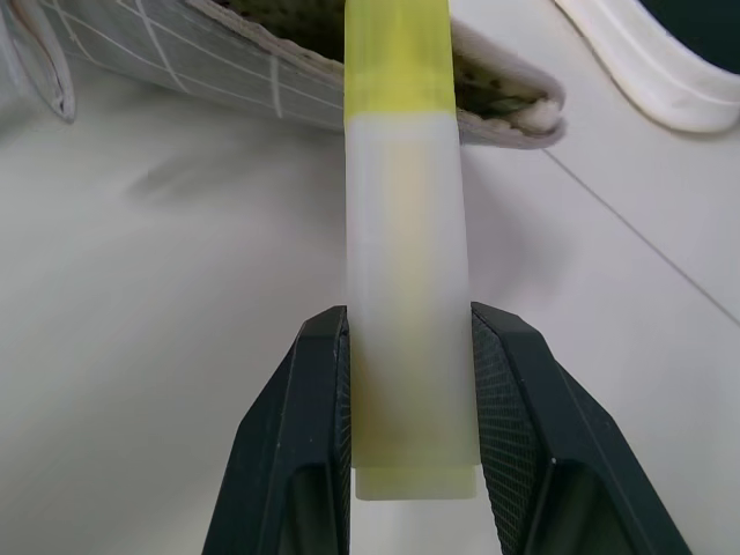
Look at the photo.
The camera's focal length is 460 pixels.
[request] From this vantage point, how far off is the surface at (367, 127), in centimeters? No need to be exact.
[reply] 9 centimeters.
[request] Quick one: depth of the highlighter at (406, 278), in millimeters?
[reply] Close to 87 millimeters.
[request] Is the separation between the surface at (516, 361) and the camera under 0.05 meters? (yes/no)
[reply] no
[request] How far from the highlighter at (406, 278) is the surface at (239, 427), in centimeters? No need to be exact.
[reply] They're about 4 centimeters apart.
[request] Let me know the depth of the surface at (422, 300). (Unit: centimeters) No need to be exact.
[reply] It's roughly 9 centimeters from the lens.
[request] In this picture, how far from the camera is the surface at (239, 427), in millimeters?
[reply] The surface at (239, 427) sits about 64 millimeters away.
